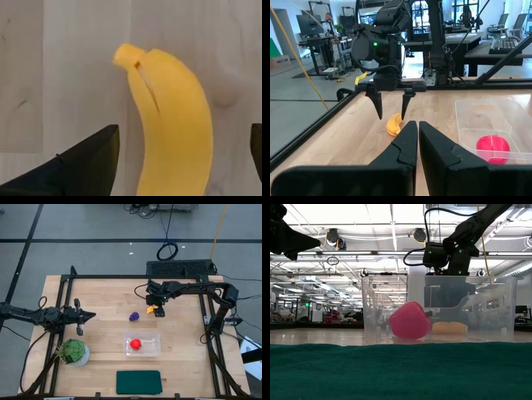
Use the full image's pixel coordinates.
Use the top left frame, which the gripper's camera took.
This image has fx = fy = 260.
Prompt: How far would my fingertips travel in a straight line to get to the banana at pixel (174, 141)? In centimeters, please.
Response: approx 0.5 cm

